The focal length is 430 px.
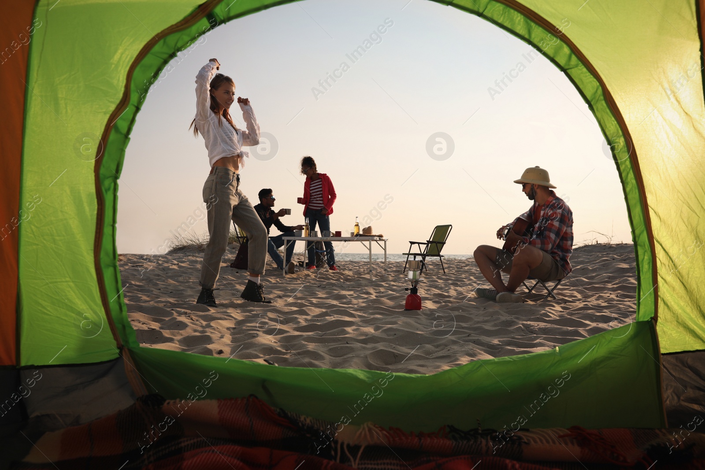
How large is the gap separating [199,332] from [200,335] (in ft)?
0.41

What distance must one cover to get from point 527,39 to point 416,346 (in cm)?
177

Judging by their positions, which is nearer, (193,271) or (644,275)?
(644,275)

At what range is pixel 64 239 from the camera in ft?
6.23

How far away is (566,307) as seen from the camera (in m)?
3.91

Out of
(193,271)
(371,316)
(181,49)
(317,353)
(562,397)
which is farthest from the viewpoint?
(193,271)

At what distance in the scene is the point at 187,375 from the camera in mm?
1794

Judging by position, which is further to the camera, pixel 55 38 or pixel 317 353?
pixel 317 353

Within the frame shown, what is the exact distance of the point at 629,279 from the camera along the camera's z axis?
17.3 feet

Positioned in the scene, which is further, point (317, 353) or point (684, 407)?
point (317, 353)

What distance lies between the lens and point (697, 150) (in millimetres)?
1788

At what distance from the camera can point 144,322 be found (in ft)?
10.3

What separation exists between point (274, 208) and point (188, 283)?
226cm

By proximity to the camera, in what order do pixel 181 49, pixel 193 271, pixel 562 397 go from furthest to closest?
1. pixel 193 271
2. pixel 181 49
3. pixel 562 397

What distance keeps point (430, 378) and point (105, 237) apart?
1538 mm

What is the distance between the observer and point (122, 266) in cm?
671

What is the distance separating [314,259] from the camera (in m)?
7.92

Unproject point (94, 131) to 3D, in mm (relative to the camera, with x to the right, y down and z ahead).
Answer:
(-1125, -449, 1891)

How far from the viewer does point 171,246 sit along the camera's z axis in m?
11.2

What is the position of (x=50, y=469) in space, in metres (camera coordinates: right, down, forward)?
(-0.92, 0.71, 1.32)

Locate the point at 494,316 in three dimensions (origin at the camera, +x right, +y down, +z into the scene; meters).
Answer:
(1.15, 0.66, 3.51)

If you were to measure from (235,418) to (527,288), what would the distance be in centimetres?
407

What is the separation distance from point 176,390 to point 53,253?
2.68 feet
